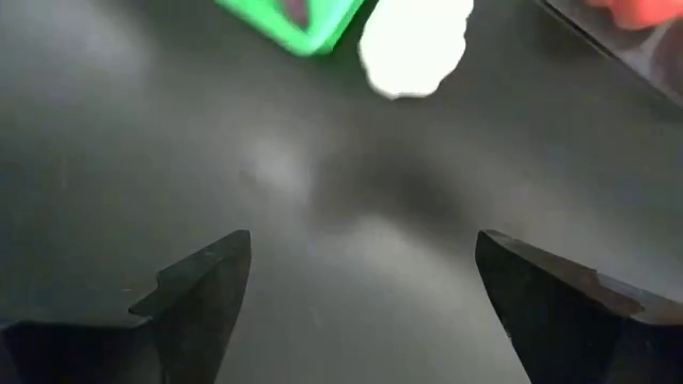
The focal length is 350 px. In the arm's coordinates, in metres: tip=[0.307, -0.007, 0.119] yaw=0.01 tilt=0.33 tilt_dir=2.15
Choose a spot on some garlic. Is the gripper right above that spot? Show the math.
Garlic: at (416, 48)
Spot straight below the gripper: (388, 203)
Offset right in the picture ~ 0.016 m
Offset up in the picture ~ 0.088 m
Picture right, in the arm's axes = (cos(yaw), sin(yaw)) = (cos(0.01), sin(0.01)) = (1.000, 0.010)
Picture up, in the arm's axes = (-sin(yaw), cos(yaw)) = (-0.010, 1.000)
Move = offset right * picture right + offset up * picture up = 0.016 * (1.000, 0.010) + 0.088 * (-0.010, 1.000) = (0.015, 0.088) m
New position = tip + move = (0.307, -0.007) + (0.015, 0.088) = (0.322, 0.081) m
Distance to move = sqrt(0.015**2 + 0.088**2) = 0.089 m
Lined up (within 0.02 m)? 0.089 >= 0.02, so no
